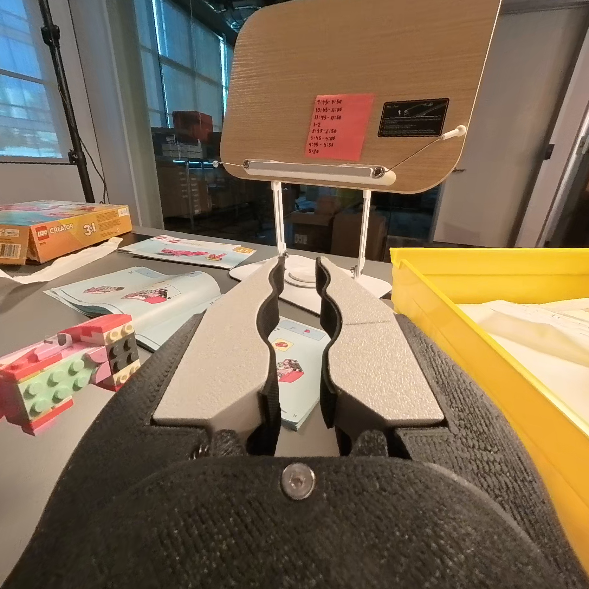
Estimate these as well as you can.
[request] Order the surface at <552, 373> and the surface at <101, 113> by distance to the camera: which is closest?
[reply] The surface at <552, 373>
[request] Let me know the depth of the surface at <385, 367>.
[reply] 0.08 m
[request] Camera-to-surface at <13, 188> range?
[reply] 2.55 m
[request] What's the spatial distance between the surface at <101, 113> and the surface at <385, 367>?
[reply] 4.04 m
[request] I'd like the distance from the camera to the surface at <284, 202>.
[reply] 4.31 m
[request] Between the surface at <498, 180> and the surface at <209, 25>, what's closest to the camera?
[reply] The surface at <498, 180>
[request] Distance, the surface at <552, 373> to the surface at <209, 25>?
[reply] 5.88 m
